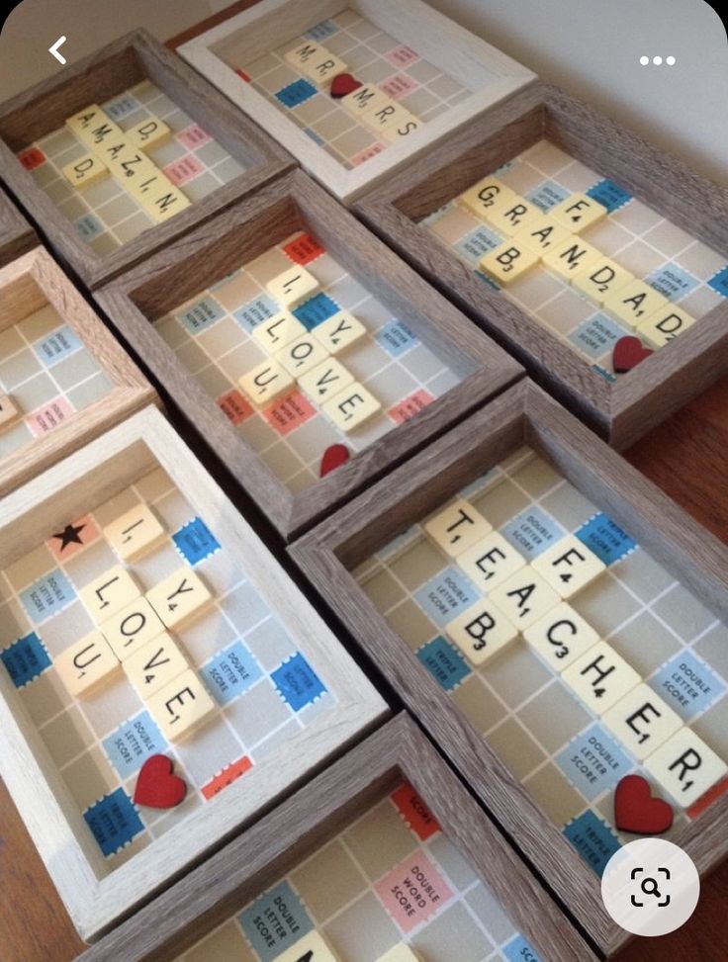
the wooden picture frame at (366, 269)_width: 12 cm
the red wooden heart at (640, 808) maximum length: 2 cm
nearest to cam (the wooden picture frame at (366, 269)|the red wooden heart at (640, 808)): the red wooden heart
